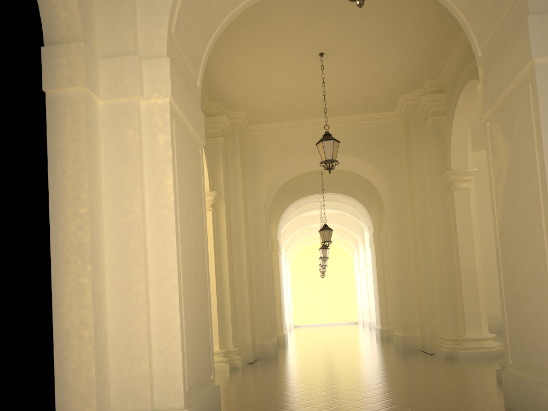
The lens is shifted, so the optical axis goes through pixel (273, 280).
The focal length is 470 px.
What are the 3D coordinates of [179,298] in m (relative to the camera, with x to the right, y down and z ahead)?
(-0.95, 0.18, 4.69)

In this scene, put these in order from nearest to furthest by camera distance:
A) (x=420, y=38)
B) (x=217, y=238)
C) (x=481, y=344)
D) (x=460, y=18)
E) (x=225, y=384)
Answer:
1. (x=460, y=18)
2. (x=225, y=384)
3. (x=420, y=38)
4. (x=481, y=344)
5. (x=217, y=238)

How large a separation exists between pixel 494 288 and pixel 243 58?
12.2m

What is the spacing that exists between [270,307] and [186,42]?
29.0 feet

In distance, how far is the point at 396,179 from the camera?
1301 centimetres

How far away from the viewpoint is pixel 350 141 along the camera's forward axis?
13191 millimetres

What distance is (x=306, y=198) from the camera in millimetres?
18138

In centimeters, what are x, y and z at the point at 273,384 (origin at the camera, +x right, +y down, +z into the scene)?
(-1, 188, 847)

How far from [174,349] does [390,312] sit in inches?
532

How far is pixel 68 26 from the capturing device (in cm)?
453

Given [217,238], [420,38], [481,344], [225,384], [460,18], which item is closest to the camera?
[460,18]

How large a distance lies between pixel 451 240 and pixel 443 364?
304 cm

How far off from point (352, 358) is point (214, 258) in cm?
426

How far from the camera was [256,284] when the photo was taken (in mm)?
13209

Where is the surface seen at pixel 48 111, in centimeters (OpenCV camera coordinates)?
(-217, -163, 451)

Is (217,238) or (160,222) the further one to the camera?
(217,238)

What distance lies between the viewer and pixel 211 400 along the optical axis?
18.2 ft

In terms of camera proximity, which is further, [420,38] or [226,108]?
[226,108]

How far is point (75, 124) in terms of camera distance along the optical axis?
4.48 metres

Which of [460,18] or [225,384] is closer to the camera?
[460,18]

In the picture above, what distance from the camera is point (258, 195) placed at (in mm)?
13347

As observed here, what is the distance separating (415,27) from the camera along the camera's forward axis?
9.02 metres

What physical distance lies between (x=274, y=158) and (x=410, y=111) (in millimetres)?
3833
